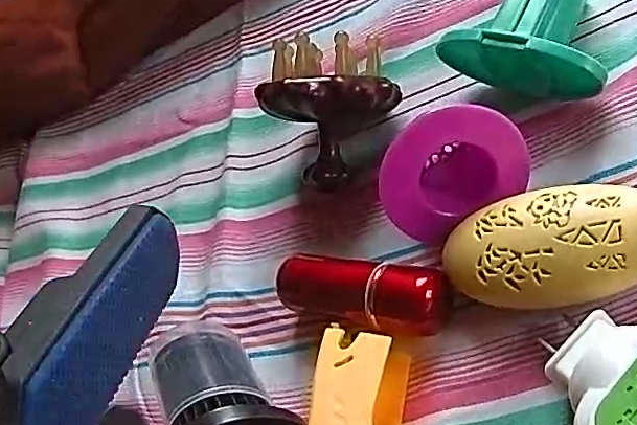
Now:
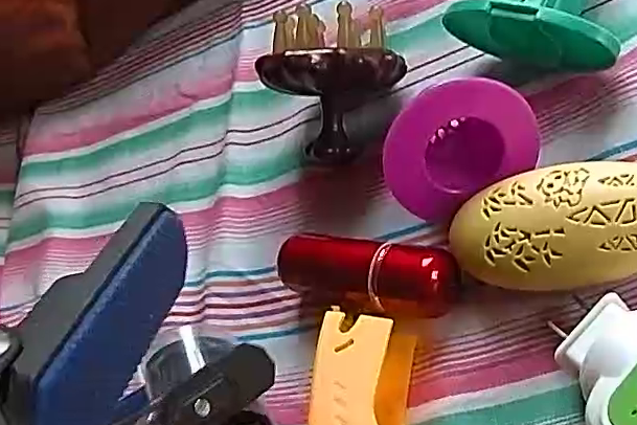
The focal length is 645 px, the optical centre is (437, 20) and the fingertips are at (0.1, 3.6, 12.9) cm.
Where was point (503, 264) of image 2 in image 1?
[495, 283]
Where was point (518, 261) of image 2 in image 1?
[509, 279]
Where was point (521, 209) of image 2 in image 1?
[512, 231]
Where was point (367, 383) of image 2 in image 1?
[365, 398]
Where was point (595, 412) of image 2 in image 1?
[583, 423]
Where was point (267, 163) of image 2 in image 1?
[265, 188]
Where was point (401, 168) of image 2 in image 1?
[396, 191]
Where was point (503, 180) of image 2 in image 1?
[495, 203]
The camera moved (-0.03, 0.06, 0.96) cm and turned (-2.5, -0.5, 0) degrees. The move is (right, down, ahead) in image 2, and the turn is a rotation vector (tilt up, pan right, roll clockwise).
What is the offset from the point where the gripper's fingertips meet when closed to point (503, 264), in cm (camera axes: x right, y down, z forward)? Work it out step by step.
Match in image 1: (495, 283)
Lens distortion: too large to triangulate
Depth: about 19.8 cm
Right of the camera: about 2.2 cm
Down from the camera: about 7.9 cm
From the fingertips = (right, down, depth) - fingertips = (2.2, 7.9, 19.8) - (0.1, 3.6, 12.9) = (2.1, 4.3, 6.9) cm
If I closed now, would that point be between the fingertips? no
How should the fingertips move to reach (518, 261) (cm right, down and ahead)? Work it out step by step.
Match in image 1: (509, 279)
Lens distortion: too large to triangulate
Depth: about 19.6 cm
Right of the camera: about 2.6 cm
Down from the camera: about 7.7 cm
From the fingertips = (right, down, depth) - fingertips = (2.6, 7.7, 19.6) - (0.1, 3.6, 12.9) = (2.5, 4.1, 6.7) cm
If I closed now, would that point be between the fingertips? no
